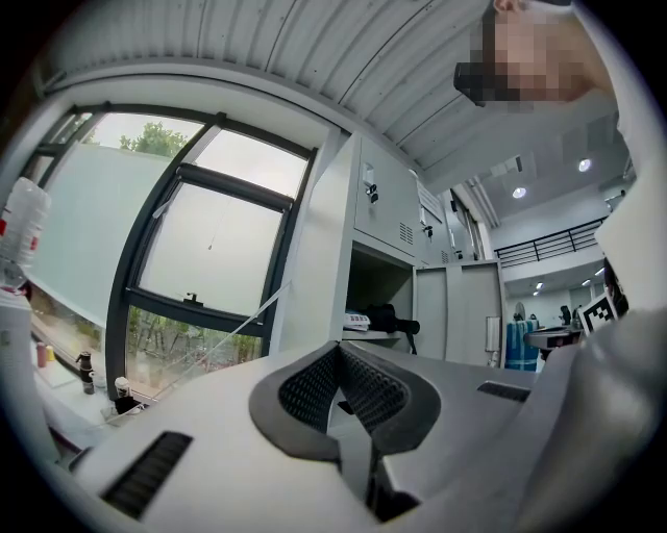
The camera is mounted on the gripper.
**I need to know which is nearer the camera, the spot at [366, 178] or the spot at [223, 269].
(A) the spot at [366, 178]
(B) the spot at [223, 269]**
A

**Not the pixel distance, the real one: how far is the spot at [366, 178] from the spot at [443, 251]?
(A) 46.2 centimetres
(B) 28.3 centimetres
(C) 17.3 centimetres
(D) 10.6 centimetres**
A

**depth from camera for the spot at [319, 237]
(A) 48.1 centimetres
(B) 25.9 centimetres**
A

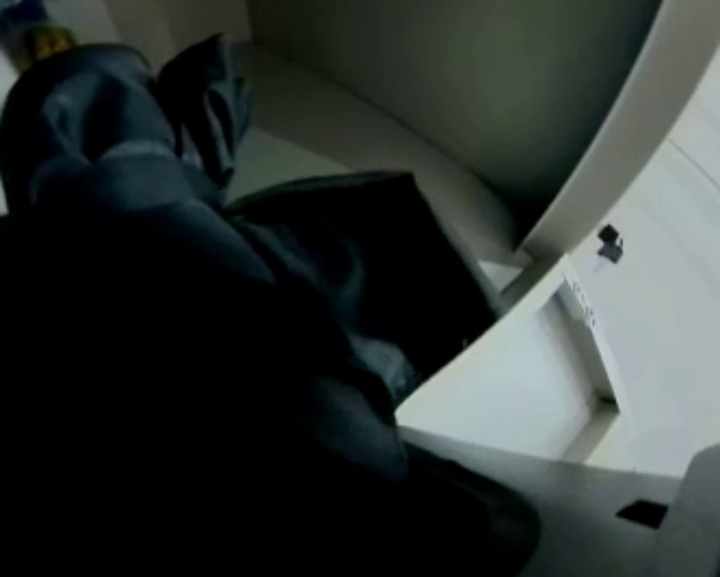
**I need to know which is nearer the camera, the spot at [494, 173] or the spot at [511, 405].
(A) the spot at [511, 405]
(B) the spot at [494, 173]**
A

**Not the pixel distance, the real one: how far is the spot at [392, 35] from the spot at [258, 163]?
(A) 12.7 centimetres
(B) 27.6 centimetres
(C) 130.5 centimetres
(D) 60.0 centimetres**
A

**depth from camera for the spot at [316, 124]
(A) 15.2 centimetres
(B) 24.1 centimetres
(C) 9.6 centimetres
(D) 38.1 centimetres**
B

